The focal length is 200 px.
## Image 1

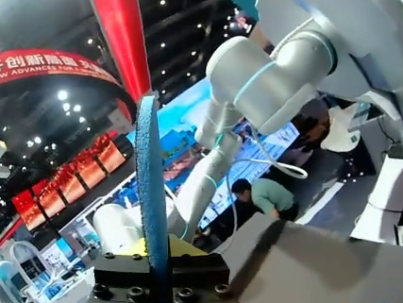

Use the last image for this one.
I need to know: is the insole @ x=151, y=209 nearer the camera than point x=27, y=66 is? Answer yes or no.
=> yes
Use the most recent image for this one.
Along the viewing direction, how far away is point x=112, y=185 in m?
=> 6.23
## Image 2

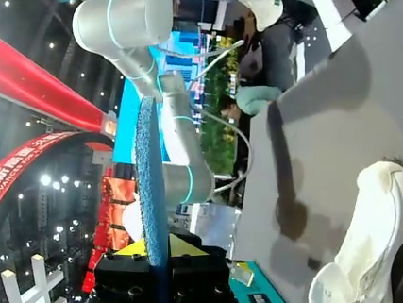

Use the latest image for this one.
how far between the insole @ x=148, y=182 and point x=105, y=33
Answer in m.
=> 0.33
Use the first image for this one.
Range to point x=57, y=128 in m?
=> 5.22
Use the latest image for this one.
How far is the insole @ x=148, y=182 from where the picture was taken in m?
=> 0.08
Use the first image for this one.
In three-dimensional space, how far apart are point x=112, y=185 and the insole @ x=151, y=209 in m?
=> 6.92
